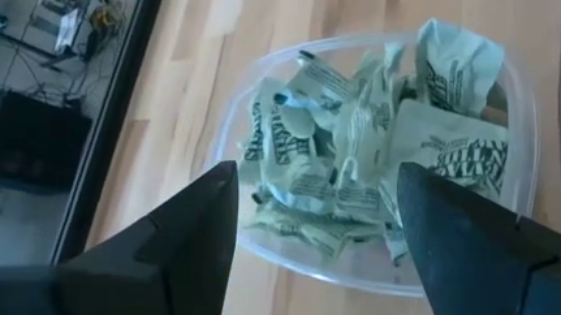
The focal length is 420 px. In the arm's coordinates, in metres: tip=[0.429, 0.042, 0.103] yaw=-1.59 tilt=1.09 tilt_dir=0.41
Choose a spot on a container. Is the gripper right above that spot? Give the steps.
Container: at (371, 270)
Spot straight below the gripper: (448, 253)
Gap right in the image ≈ -0.034 m
Gap up in the image ≈ -0.002 m
Image right, in the arm's axes = (cos(yaw), sin(yaw)) = (cos(-1.59), sin(-1.59)) = (-0.019, -1.000)
Image up, in the arm's axes = (-sin(yaw), cos(yaw)) = (1.000, -0.019)
Move = gap right × image right + gap up × image up = -0.034 × (-0.019, -1.000) + (-0.002) × (1.000, -0.019) = (-0.001, 0.034) m
New position = tip + move = (0.429, 0.042) + (-0.001, 0.034) = (0.428, 0.076) m
Distance to move = √((-0.001)² + 0.034²) = 0.034 m
Lined up (within 0.02 m)? 0.034 ≥ 0.02, so no
